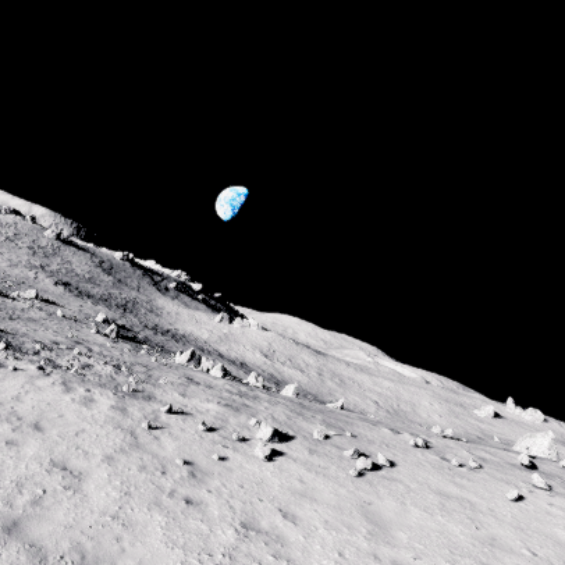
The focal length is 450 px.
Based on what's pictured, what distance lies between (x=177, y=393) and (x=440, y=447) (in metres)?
10.1

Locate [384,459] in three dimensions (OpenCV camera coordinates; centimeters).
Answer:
(298, 527, 1246)

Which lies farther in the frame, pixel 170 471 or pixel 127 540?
pixel 170 471

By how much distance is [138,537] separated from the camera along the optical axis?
6.90 metres

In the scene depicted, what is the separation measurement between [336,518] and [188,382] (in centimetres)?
1238

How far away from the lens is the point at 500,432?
68.7 meters

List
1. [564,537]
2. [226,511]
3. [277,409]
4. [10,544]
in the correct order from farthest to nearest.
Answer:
[277,409] → [564,537] → [226,511] → [10,544]

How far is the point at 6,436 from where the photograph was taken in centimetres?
934

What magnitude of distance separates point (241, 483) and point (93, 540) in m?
3.79

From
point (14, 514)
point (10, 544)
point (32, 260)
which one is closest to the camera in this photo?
point (10, 544)

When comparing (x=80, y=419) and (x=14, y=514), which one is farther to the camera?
(x=80, y=419)

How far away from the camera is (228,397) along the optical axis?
17948mm

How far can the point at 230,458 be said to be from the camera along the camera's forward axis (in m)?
11.1

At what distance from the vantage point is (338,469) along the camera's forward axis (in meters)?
11.7

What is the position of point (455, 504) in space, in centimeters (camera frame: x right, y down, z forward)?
(441, 573, 1074)

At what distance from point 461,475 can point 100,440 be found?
10.3 m

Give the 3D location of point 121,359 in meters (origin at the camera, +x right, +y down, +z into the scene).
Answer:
(-8.37, 4.20, 22.61)

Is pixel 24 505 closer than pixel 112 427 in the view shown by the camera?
Yes

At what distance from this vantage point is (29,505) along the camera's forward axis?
7.07 meters

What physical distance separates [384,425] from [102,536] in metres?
14.6

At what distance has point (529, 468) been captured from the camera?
14890mm

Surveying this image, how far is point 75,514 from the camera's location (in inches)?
281

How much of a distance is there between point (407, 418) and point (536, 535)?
187 ft
